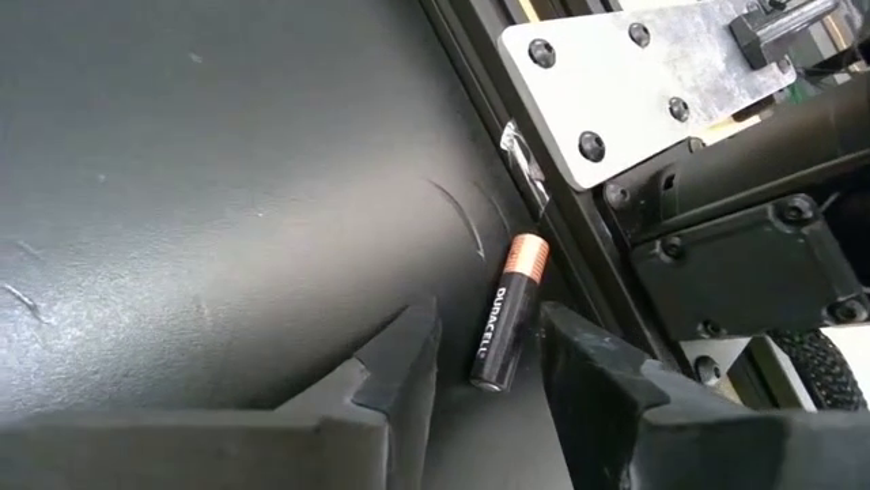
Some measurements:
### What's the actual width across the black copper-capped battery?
1.0 cm.

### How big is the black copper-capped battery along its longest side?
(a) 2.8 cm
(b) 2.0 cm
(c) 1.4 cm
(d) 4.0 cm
d

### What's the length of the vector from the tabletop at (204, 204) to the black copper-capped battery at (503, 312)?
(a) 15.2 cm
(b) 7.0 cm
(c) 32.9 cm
b

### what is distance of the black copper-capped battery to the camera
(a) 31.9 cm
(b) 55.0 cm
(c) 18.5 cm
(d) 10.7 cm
d

